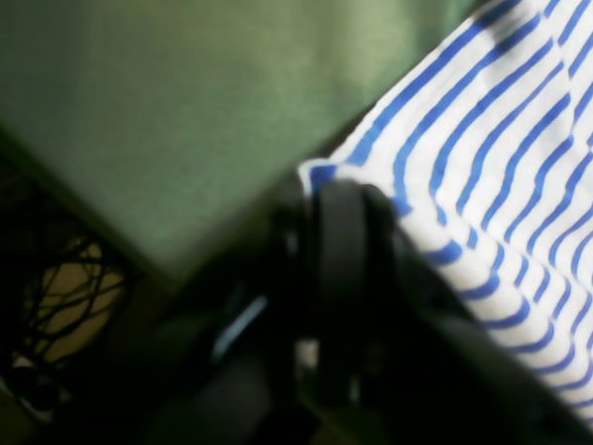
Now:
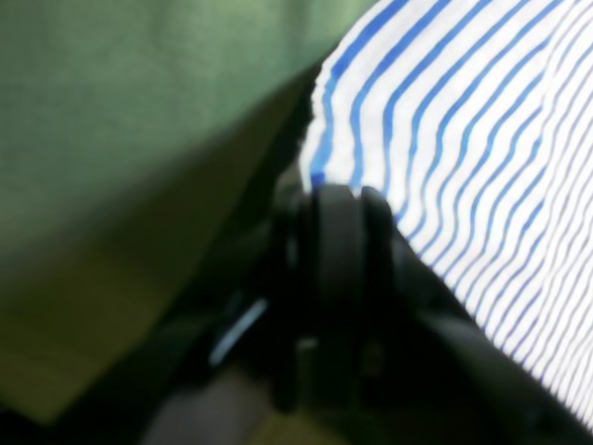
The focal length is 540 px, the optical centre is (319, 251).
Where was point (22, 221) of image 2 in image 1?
[233, 190]
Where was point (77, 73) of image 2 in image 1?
[269, 88]
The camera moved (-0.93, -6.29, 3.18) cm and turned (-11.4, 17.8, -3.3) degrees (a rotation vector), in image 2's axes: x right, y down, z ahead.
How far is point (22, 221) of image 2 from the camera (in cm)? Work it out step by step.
Same point in image 1: (233, 190)
Lens distortion: small
Without the rotation = (233, 190) rotated by (11.4, -17.8, 3.3) degrees = (44, 52)
Disparity in y = 52 - 221 = -169 px
Pixels from centre = 52 - 251 = -199 px
Depth = (focal length * move down - pixels from centre * move ahead) / disparity = (540 * (-6.29) - (-199) * 3.18) / (-169) = (-3396.6 - (-632.82)) / (-169) = -2763.78 / (-169) = 16.4 cm
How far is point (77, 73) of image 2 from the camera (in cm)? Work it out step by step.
Same point in image 1: (269, 88)
Lens distortion: small
Without the rotation = (269, 88) rotated by (11.4, -17.8, 3.3) degrees = (90, -68)
Disparity in y = -68 - 73 = -141 px
Pixels from centre = -68 - 251 = -319 px
Depth = (focal length * move down - pixels from centre * move ahead) / disparity = (540 * (-6.29) - (-319) * 3.18) / (-141) = (-3396.6 - (-1014.42)) / (-141) = -2382.18 / (-141) = 16.9 cm
